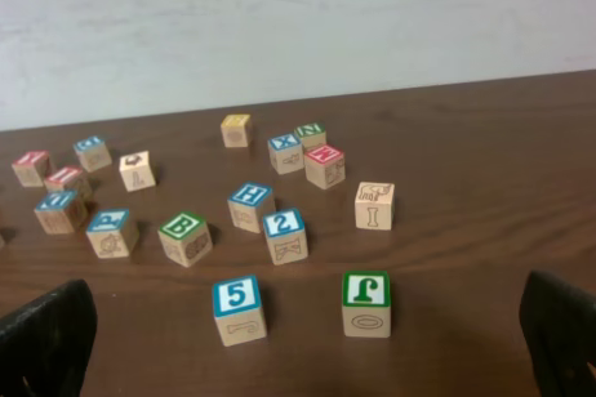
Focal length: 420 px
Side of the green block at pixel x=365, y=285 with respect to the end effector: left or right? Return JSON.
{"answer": "right"}
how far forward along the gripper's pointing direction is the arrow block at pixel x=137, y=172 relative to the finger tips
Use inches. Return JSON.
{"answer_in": 12.8}
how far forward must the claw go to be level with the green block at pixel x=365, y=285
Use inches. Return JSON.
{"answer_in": 5.6}
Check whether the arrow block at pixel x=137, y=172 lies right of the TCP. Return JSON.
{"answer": false}
